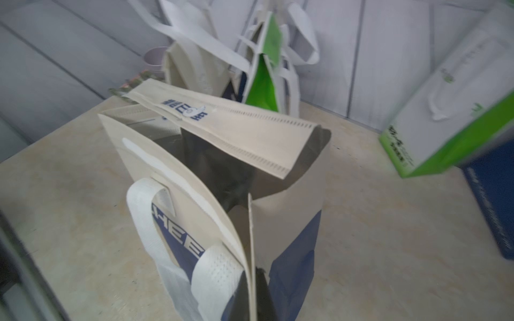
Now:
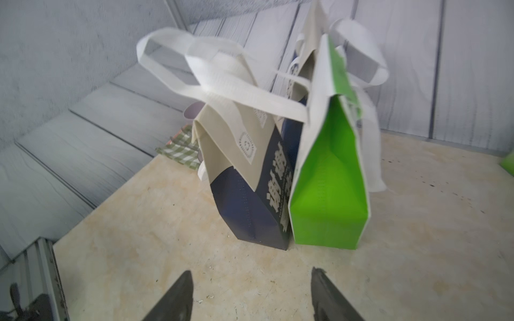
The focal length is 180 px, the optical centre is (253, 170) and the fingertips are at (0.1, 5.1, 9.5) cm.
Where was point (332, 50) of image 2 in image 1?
[272, 24]
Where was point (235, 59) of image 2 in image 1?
[200, 12]
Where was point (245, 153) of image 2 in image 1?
[203, 90]
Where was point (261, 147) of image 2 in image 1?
[216, 91]
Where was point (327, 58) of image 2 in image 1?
[266, 28]
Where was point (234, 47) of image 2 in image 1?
[201, 3]
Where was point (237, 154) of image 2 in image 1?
[197, 88]
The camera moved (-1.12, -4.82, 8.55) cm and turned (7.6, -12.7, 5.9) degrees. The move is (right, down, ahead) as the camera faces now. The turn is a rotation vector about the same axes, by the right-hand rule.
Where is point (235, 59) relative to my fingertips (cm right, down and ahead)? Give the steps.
Same point in image 1: (200, 12)
Lens distortion: small
Without the rotation = (200, 12) rotated by (-7.6, 12.7, -5.9) degrees = (232, 59)
Parallax in x = 232 - 235 = -3 px, too small to triangulate
Depth by eye ~ 17.9 cm
Right of the camera ~ -1.8 cm
Down from the camera ~ -10.3 cm
From the fingertips = (right, down, depth) - fingertips = (-1.8, -10.3, 17.9) - (0.1, 5.1, 9.5) = (-1.9, -15.4, 8.4) cm
Would the fingertips close on that exact spot? no
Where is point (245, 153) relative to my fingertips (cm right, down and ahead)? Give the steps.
Same point in image 1: (203, 90)
Lens distortion: small, but non-square pixels can throw off triangulation
Depth by eye ~ 19.1 cm
Right of the camera ~ -0.8 cm
Down from the camera ~ -1.6 cm
From the fingertips = (right, down, depth) - fingertips = (-0.8, -1.6, 19.1) - (0.1, 5.1, 9.5) = (-0.9, -6.7, 9.6) cm
Would the fingertips close on that exact spot? no
